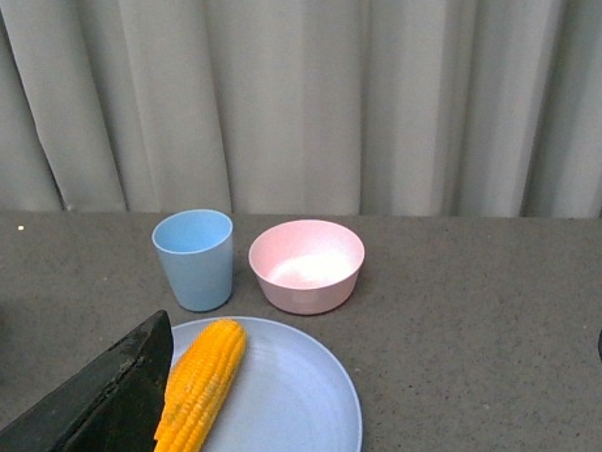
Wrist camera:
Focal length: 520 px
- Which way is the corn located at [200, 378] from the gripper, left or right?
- left
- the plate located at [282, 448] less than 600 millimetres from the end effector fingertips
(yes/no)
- yes
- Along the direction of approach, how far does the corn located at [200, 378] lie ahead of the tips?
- approximately 202 millimetres
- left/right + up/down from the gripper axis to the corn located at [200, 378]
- 110 millimetres to the left and 242 millimetres down
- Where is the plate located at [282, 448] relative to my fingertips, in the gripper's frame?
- 47 millimetres to the left, 282 millimetres down and 170 millimetres forward
